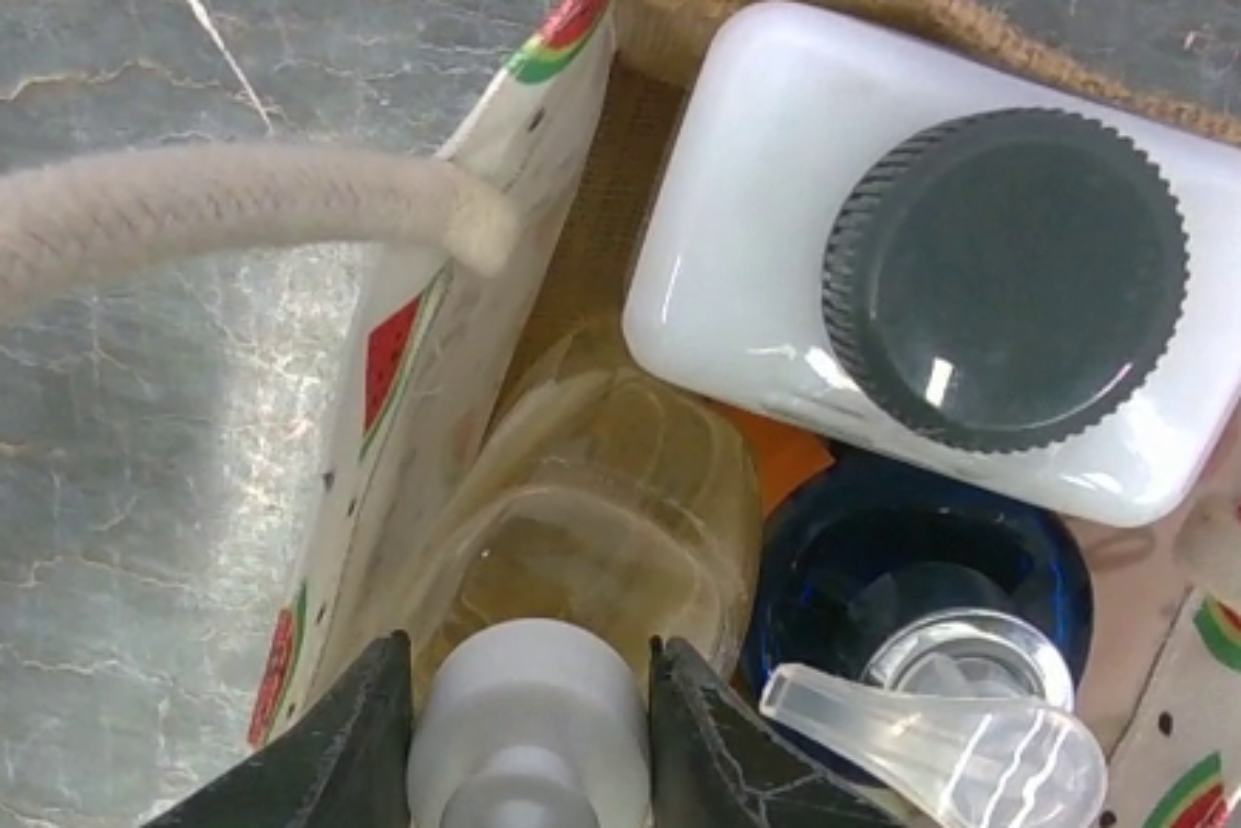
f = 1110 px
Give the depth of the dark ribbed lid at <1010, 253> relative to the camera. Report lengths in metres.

0.111

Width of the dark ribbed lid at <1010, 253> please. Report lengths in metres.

0.036

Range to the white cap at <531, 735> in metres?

0.134

